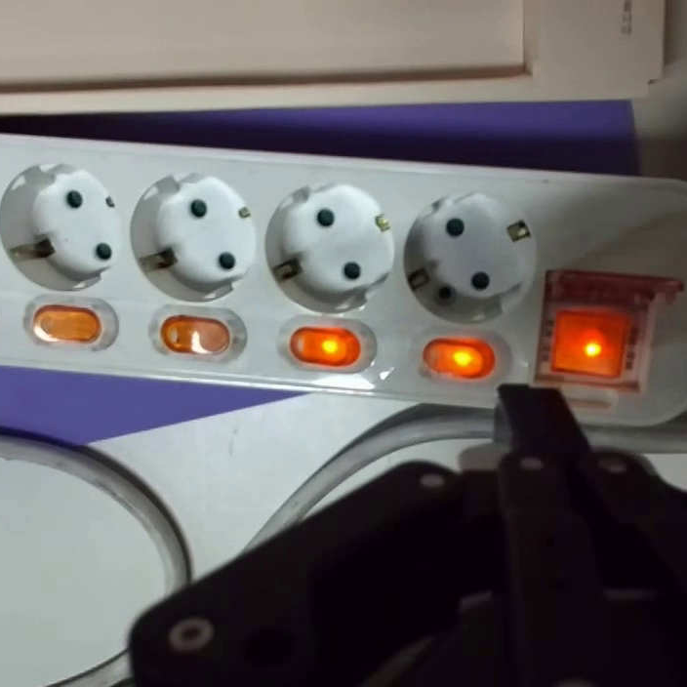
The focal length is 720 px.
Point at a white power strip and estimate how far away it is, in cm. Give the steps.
Position in the image: (133, 260)
Opposite edges: (238, 384), (254, 152)
Size in pixels = √((254 - 238)² + (384 - 152)²) = 233 px
True size ≈ 7.3 cm
Distance from the camera = focal length · true size / size in pixels = 720 · 7.3 / 233 = 22.6 cm
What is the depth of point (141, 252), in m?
0.225
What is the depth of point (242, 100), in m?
0.219
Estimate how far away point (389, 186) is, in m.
0.210
